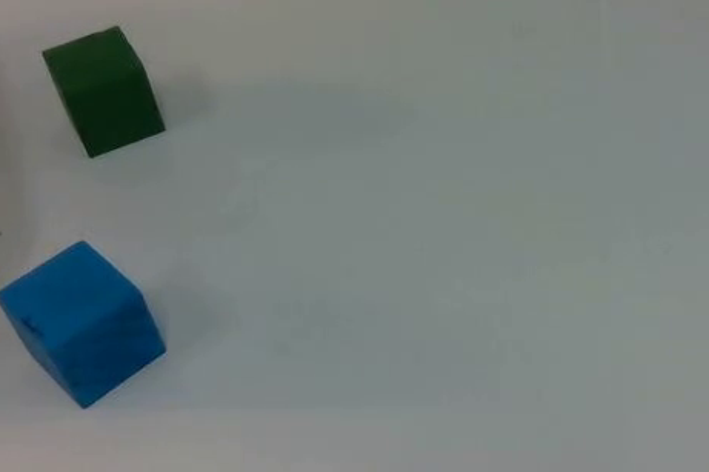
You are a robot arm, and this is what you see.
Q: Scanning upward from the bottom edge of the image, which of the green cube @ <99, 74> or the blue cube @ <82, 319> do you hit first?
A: The blue cube.
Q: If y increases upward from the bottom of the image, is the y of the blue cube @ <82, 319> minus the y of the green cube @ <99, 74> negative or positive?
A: Negative.
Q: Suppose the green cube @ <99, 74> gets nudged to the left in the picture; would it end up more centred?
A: No.
